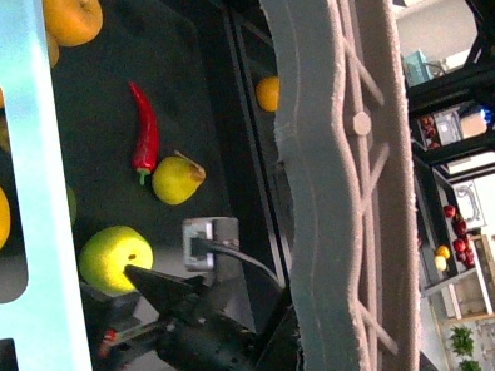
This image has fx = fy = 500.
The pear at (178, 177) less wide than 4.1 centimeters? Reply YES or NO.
NO

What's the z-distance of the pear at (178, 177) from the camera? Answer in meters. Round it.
About 0.72 meters

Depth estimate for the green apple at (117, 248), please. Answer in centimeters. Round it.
About 56 centimeters

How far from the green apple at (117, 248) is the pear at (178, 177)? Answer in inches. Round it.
About 7 inches

